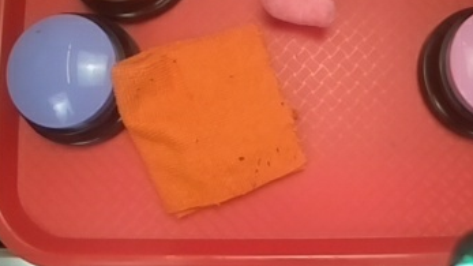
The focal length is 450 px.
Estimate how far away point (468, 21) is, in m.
0.264
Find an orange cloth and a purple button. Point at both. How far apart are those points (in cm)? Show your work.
Orange cloth: pixel (210, 116), depth: about 27.0 cm
Purple button: pixel (60, 70), depth: about 26.0 cm
Difference in the image plane: about 9.1 cm
Depth difference = 27.0 - 26.0 = 1.0 cm
Total distance = sqrt(difference in the image plane^2 + depth difference^2) = sqrt(9.1^2 + 1.0^2) = 9.2 cm
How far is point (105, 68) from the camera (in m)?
0.262
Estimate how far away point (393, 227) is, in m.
0.289
